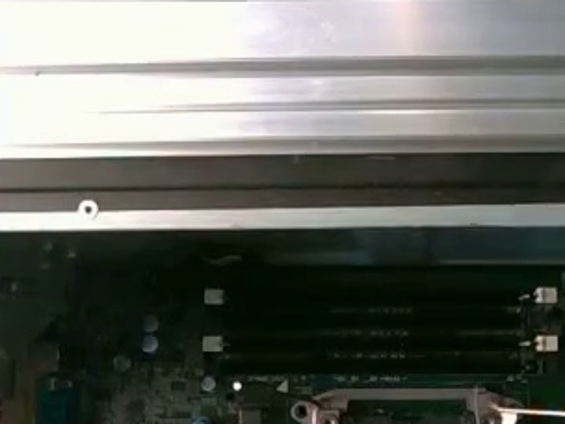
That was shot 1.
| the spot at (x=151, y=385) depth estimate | 13 in |
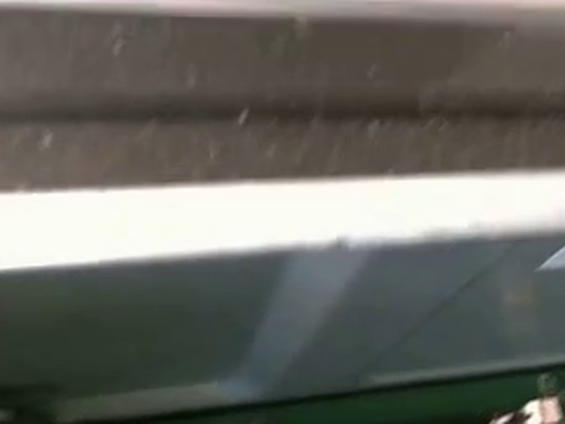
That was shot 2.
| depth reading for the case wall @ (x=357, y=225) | 2 in |
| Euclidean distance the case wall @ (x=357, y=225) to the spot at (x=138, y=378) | 5 in |
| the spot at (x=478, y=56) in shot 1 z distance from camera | 14 in |
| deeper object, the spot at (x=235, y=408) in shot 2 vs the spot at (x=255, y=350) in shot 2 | the spot at (x=235, y=408) in shot 2 |
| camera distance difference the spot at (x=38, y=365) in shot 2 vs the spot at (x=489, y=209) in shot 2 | 4 in |
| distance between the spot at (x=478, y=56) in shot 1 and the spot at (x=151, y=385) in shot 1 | 9 in |
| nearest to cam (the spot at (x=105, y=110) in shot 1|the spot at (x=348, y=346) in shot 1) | the spot at (x=348, y=346) in shot 1 |
